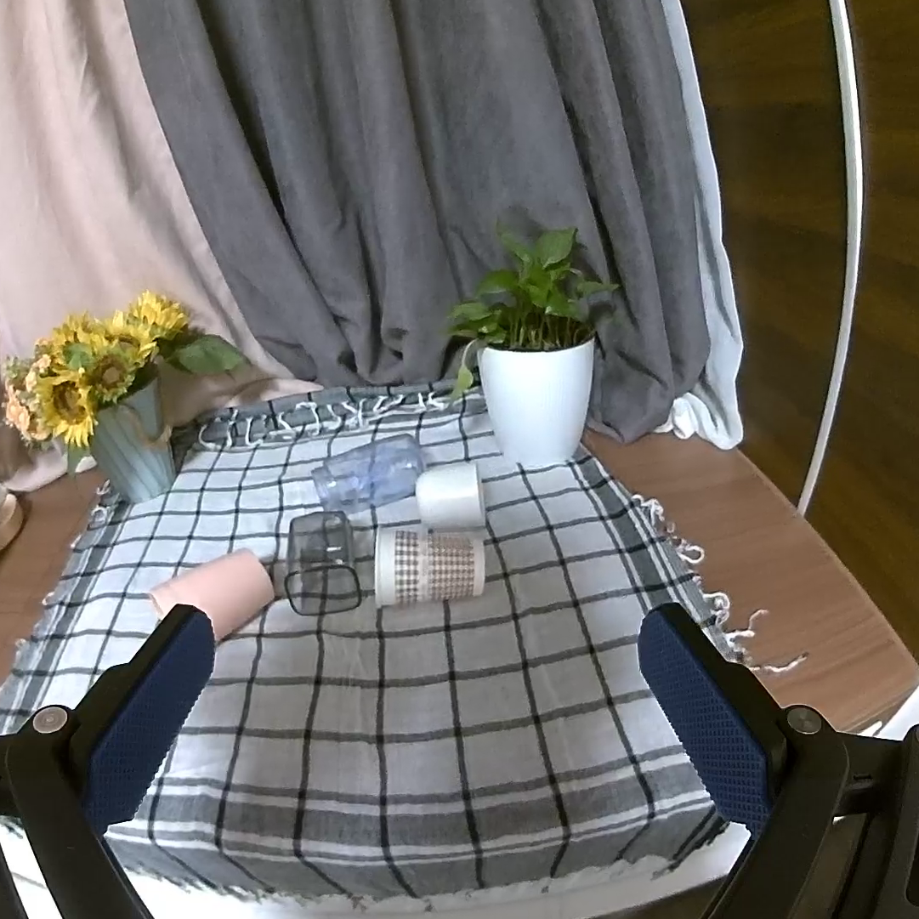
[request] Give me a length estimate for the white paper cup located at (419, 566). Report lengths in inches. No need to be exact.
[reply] 4 in, roughly.
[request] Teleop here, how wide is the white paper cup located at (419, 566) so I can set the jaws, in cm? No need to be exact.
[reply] It's about 6 cm across.
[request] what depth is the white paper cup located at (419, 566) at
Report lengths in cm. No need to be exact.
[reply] I'd say 43 cm.
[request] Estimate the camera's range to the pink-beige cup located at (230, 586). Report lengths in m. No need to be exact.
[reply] Its depth is about 0.44 m.
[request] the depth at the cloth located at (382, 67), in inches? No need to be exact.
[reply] Roughly 19 in.
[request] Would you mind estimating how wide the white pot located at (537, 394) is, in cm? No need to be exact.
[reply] 12 cm wide.
